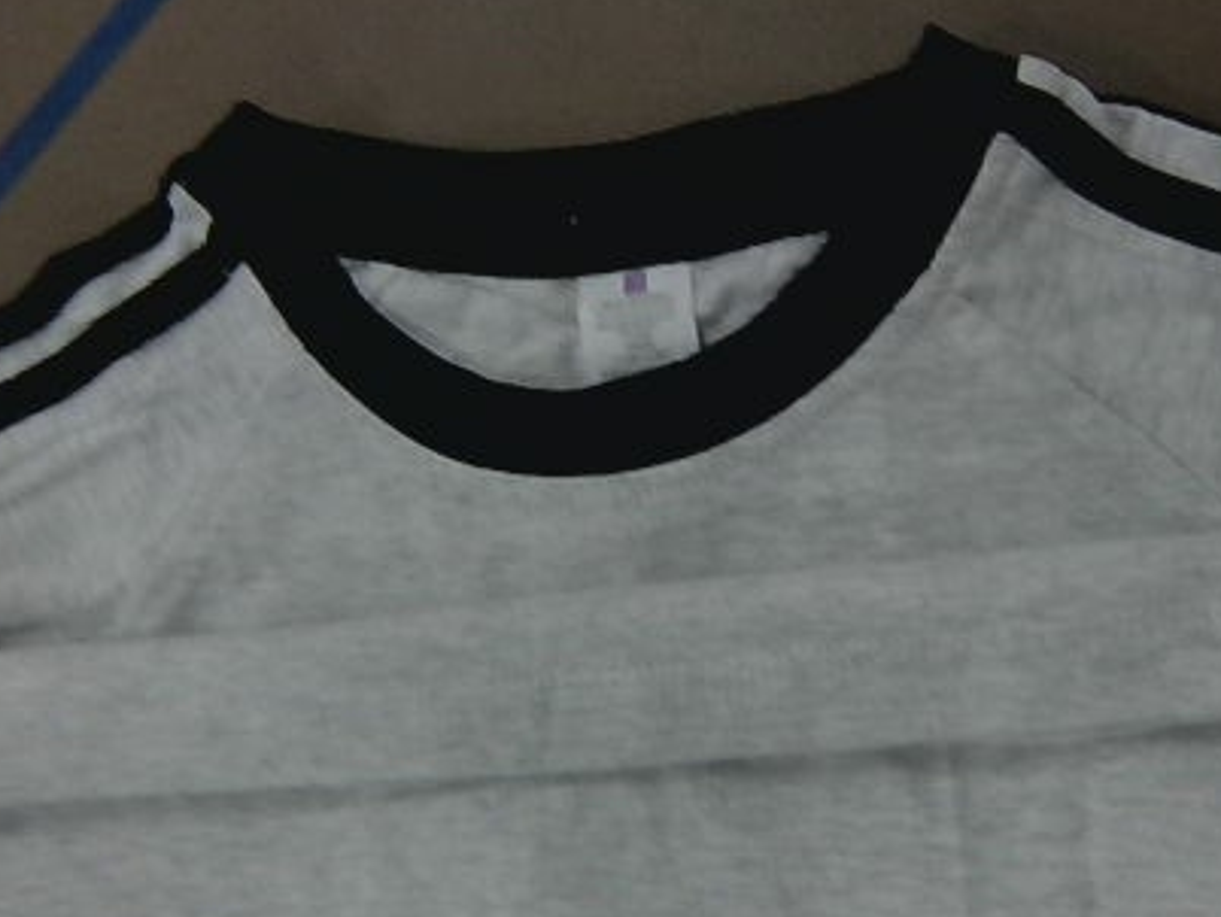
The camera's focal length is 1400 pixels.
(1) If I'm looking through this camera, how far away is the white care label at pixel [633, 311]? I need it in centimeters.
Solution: 30.8 cm
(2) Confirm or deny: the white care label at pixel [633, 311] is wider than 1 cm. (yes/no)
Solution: yes
